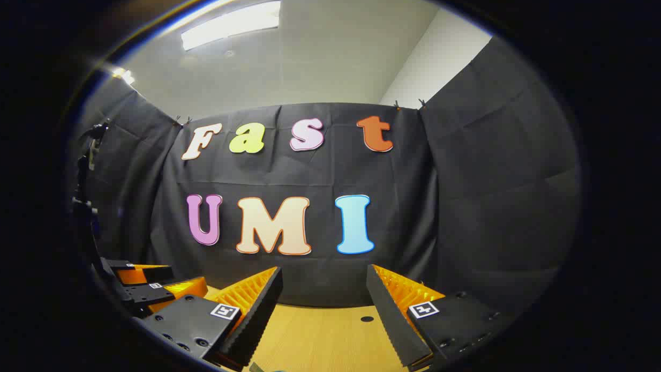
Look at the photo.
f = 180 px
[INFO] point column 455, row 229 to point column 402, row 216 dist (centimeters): 30
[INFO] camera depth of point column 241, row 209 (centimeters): 79
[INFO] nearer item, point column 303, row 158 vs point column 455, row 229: point column 455, row 229
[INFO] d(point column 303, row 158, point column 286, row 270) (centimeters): 66
